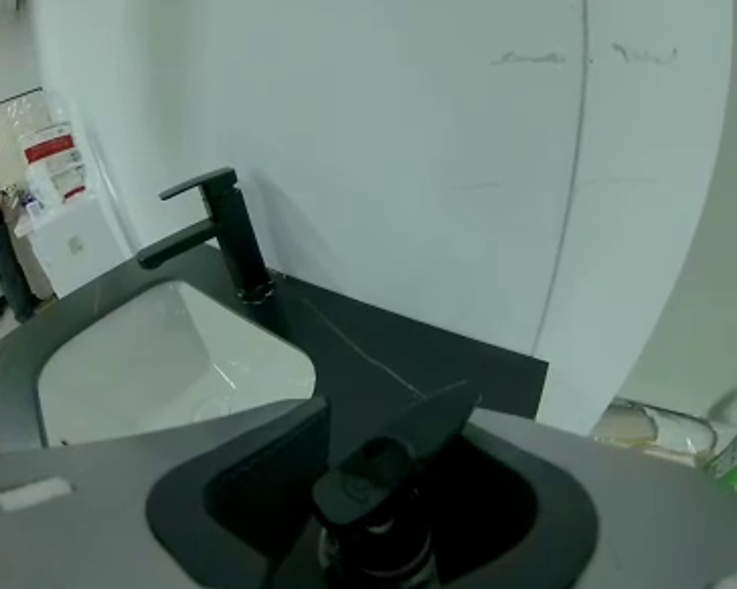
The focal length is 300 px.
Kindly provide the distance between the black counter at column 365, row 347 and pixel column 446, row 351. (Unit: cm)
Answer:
8.9 cm
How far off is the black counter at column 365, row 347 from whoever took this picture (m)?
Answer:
0.345 m
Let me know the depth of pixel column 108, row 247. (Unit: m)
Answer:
1.095 m
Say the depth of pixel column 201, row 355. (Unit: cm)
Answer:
53.0 cm
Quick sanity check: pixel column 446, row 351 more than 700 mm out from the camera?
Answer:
No
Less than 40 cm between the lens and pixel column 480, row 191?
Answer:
Yes
